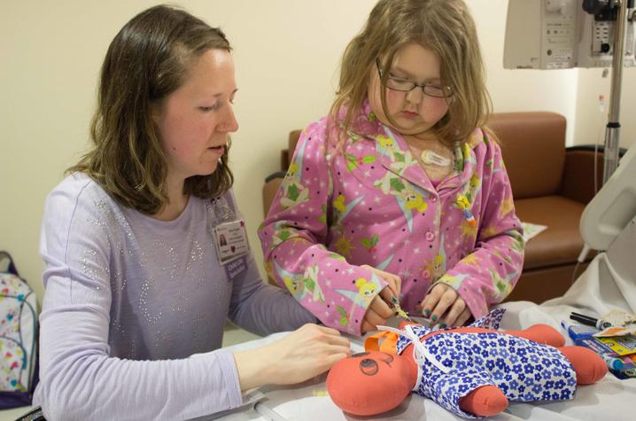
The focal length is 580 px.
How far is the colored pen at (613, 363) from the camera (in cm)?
99.6
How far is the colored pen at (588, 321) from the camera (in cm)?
117.2
